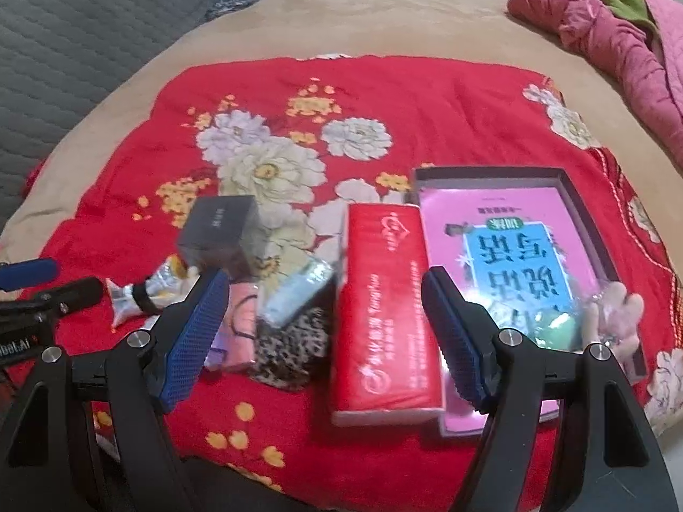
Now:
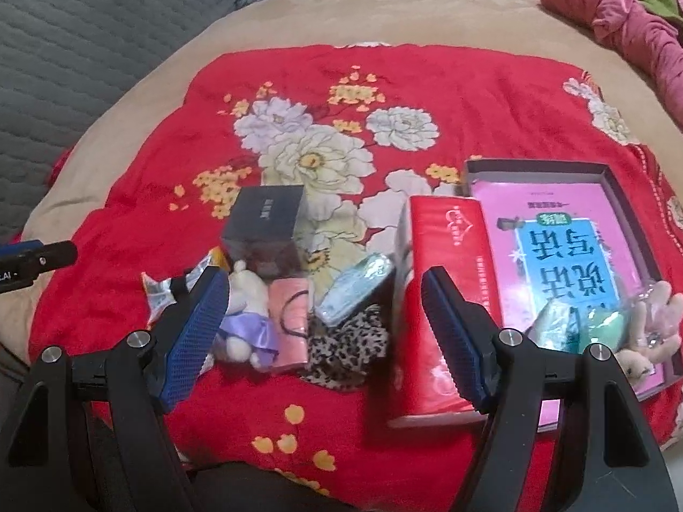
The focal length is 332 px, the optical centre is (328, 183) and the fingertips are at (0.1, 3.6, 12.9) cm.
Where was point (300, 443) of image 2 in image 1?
[251, 439]
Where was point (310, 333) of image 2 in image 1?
[257, 335]
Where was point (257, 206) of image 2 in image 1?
[210, 216]
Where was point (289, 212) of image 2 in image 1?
[238, 221]
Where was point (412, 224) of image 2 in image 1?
[349, 231]
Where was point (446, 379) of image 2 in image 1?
[376, 378]
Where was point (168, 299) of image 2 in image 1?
[130, 303]
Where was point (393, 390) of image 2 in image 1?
[332, 388]
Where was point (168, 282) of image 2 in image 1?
[130, 287]
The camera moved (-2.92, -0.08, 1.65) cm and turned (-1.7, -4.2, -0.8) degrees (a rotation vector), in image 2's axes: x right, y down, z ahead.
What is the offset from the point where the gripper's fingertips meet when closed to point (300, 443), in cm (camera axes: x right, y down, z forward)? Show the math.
In image 1: (251, 439)
Lens distortion: too large to triangulate
Depth by eye ≈ 20.2 cm
Right of the camera ≈ -2.2 cm
Down from the camera ≈ 20.5 cm
From the fingertips = (right, down, depth) − fingertips = (-2.2, 20.5, 20.2) − (0.1, 3.6, 12.9) = (-2.3, 16.9, 7.3) cm
Would closing now pinch that exact spot? no
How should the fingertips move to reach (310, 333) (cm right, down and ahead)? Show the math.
In image 1: (257, 335)
Lens distortion: too large to triangulate
Depth by eye ≈ 26.6 cm
Right of the camera ≈ -1.6 cm
Down from the camera ≈ 13.0 cm
From the fingertips = (right, down, depth) − fingertips = (-1.6, 13.0, 26.6) − (0.1, 3.6, 12.9) = (-1.7, 9.4, 13.7) cm
Would closing now pinch that exact spot? no
